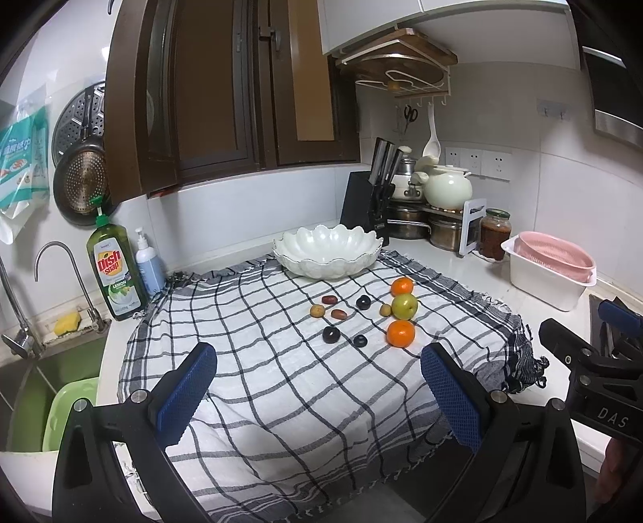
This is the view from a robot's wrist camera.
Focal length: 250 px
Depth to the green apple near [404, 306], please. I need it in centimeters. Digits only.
40.4
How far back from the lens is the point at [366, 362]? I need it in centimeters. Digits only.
34.1
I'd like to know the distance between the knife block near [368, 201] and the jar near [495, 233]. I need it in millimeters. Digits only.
393
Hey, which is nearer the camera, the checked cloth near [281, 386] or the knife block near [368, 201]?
checked cloth
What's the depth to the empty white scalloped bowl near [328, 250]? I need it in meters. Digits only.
0.720
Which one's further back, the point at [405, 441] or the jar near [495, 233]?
jar near [495, 233]
